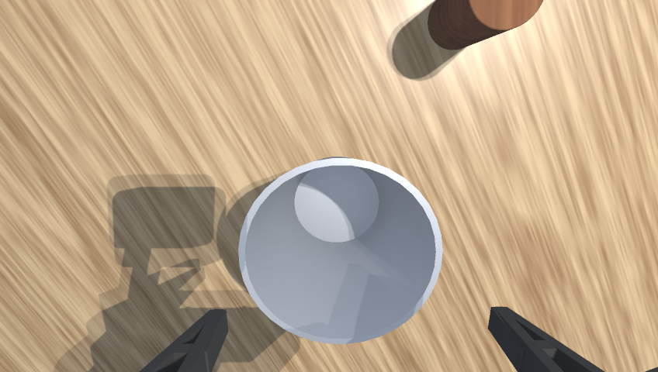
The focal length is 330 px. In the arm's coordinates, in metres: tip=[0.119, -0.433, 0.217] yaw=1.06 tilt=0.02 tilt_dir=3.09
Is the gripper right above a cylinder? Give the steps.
Cylinder: at (476, 19)
Where the gripper would land: (343, 205)
Error right in the picture ≈ 0.056 m
Error up in the picture ≈ 0.103 m
Picture right, in the arm's axes = (cos(yaw), sin(yaw)) = (cos(1.06), sin(1.06)) = (0.489, 0.872)
Picture up, in the arm's axes = (-sin(yaw), cos(yaw)) = (-0.872, 0.489)
Move = error right · picture right + error up · picture up = 0.056 · (0.489, 0.872) + 0.103 · (-0.872, 0.489) = (-0.062, 0.099) m
Target = tip + move = (0.119, -0.433) + (-0.062, 0.099) = (0.057, -0.334) m
Distance to move = √((-0.062)² + 0.099²) = 0.117 m
Lined up (within 0.02 m)? 0.117 ≥ 0.02, so no
